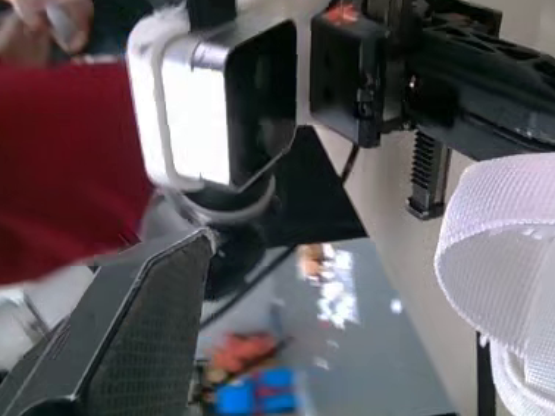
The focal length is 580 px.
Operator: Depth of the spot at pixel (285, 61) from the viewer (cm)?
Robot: 16 centimetres
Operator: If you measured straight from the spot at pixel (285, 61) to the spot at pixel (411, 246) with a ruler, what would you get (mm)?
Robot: 188 millimetres
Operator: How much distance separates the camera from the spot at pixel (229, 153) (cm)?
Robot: 15 centimetres
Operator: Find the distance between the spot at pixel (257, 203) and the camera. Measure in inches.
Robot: 15 inches
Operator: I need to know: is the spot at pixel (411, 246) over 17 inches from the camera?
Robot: no
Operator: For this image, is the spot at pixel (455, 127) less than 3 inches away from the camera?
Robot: no
